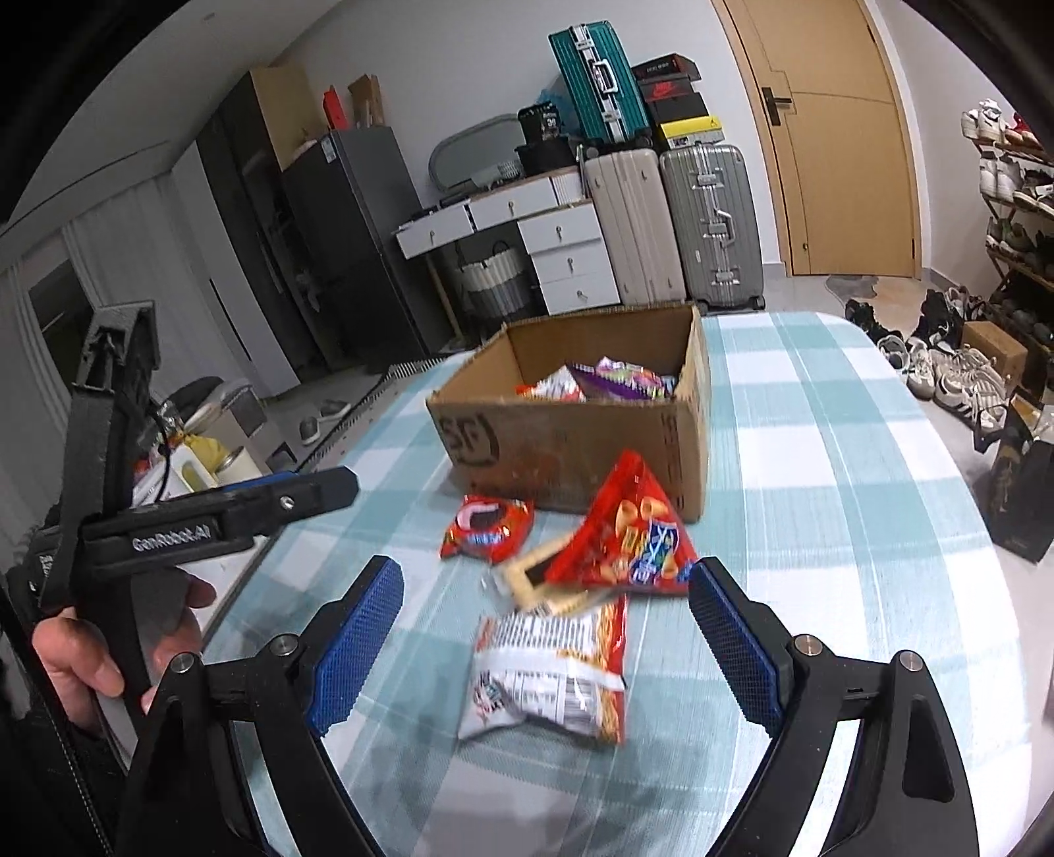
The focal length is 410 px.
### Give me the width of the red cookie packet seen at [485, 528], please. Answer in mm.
Close to 70mm.

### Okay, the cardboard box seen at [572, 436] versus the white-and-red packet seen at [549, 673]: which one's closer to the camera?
The white-and-red packet, by the look of it.

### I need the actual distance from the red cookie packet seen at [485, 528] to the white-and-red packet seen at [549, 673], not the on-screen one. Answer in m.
Approximately 0.149m.

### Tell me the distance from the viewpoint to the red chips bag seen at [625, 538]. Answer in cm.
I'd say 23.7cm.

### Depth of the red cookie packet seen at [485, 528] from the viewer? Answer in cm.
It's about 31.8cm away.

